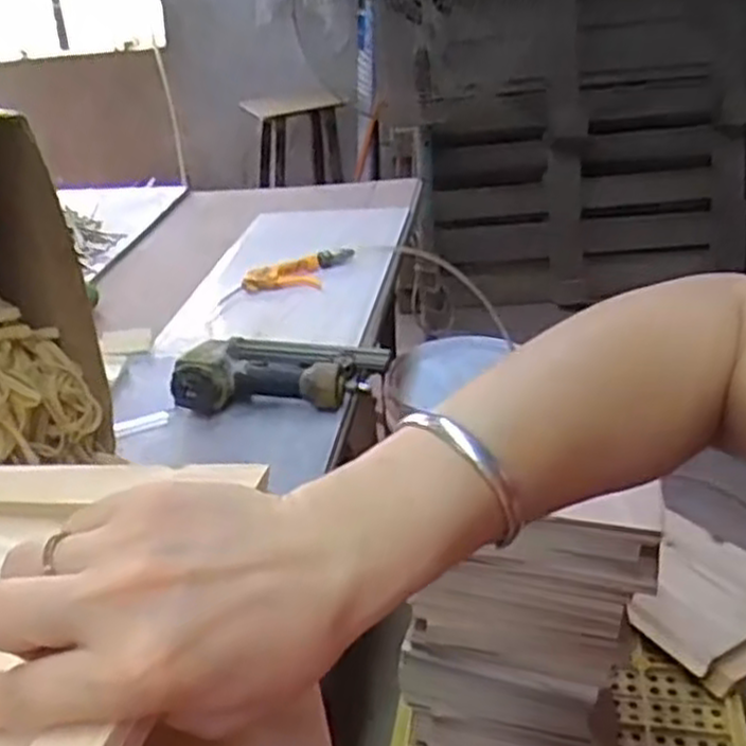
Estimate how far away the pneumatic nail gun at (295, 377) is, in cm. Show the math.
Endpoints: (170, 379), (386, 370)
Actual span ≈ 26.1 cm
Apparent span = √((386 − 170)² + (379 − 370)²) = 216 px
Focal length ≈ 830 px
Distance = focal length × actual span ÷ apparent span = 830 × 26.1 ÷ 216 = 100.3 cm
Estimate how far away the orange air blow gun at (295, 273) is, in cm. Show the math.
Endpoints: (218, 304), (355, 252)
Actual span ≈ 23.2 cm
Apparent span = √((355 − 218)² + (304 − 252)²) = 147 px
Distance = focal length × actual span ÷ apparent span = 830 × 23.2 ÷ 147 = 131.0 cm
